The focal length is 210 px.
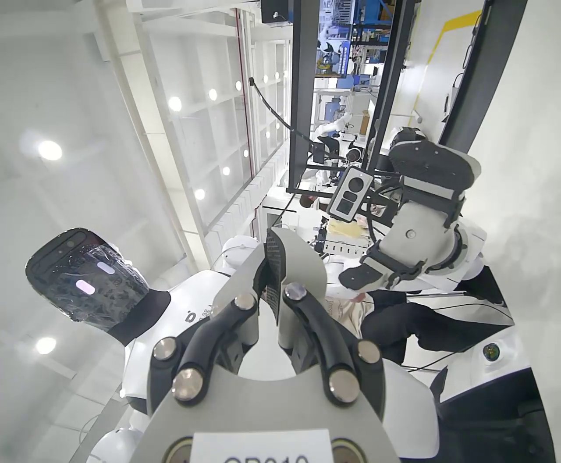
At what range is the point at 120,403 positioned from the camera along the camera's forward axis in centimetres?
268.0

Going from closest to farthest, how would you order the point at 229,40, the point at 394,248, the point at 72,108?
the point at 394,248
the point at 72,108
the point at 229,40

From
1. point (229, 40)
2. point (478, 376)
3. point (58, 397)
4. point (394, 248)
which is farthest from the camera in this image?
point (229, 40)

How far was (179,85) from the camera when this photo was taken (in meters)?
2.828

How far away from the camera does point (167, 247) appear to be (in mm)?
3356

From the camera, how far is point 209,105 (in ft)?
10.974

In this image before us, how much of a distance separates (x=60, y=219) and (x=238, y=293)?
2975mm

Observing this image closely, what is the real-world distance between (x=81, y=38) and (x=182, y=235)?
2.463 metres

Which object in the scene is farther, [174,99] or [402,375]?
[174,99]

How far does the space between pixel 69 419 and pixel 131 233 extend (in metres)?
2.531

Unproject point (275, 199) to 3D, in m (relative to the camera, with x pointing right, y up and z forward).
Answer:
(0.026, 0.556, 4.872)

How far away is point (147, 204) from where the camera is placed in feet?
9.640

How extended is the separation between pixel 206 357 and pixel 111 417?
4.148 m

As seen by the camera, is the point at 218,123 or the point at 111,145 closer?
the point at 111,145

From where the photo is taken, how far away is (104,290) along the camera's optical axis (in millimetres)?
390

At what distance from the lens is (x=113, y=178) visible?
248.5 centimetres

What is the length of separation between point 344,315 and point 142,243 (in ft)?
9.759

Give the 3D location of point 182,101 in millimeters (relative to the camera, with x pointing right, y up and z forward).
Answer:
(-1295, 1746, 2933)

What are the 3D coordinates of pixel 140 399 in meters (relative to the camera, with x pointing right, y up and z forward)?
(-0.213, -0.280, 0.315)

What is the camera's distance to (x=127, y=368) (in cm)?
35.5

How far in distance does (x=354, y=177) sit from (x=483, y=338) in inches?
27.69

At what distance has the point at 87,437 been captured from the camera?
2.383 metres
